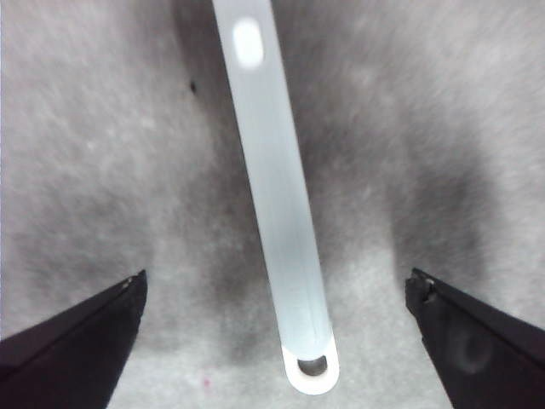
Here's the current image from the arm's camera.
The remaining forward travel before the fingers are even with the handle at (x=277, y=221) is 15 mm.
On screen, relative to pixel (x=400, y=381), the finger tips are higher.
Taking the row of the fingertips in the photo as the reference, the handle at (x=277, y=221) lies above it.
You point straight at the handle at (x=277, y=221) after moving 1 mm to the left and 17 mm up.
